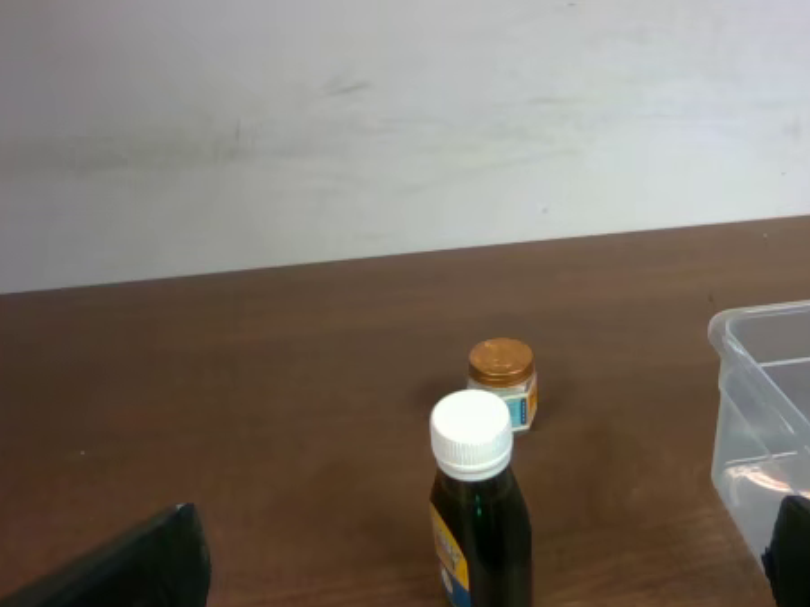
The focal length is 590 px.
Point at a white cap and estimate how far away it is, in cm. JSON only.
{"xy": [469, 424], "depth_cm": 21.2}
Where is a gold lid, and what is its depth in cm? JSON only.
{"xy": [501, 365], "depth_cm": 34.9}
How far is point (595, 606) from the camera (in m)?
0.27
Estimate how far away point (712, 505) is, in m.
0.31
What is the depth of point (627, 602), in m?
0.27
